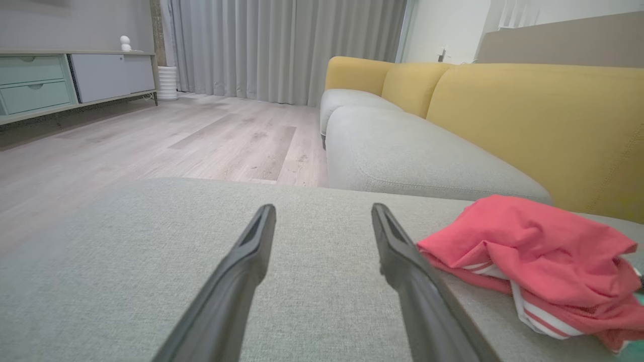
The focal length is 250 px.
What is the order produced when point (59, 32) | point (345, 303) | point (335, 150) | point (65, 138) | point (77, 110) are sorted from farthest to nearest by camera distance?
1. point (77, 110)
2. point (59, 32)
3. point (65, 138)
4. point (335, 150)
5. point (345, 303)

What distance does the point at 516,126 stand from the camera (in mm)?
840

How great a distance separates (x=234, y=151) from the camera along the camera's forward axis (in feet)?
5.069

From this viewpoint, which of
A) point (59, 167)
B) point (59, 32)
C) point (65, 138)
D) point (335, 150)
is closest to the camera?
point (335, 150)

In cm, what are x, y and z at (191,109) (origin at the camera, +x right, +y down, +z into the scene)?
(-131.3, -83.5, 243.6)

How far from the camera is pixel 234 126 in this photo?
6.744ft

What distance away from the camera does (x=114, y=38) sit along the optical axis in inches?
84.10

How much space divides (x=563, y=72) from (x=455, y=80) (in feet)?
1.945

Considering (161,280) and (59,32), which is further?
(59,32)

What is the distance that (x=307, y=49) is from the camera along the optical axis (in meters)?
3.130

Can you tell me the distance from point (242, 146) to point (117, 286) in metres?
1.536

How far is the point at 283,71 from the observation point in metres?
3.222

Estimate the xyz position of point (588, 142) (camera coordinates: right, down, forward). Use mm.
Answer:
(689, -130, 604)

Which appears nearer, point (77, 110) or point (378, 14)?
point (77, 110)

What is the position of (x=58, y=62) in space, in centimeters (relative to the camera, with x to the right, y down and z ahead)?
(-160.4, -79.2, 138.8)

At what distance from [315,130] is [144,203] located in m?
1.976

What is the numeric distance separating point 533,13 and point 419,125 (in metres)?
1.063

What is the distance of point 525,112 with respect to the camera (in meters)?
0.813

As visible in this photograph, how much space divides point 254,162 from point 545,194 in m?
1.269

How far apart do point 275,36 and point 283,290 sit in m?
3.527

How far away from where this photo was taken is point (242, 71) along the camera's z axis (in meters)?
3.236

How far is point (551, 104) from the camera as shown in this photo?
722 millimetres

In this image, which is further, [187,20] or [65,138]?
[187,20]
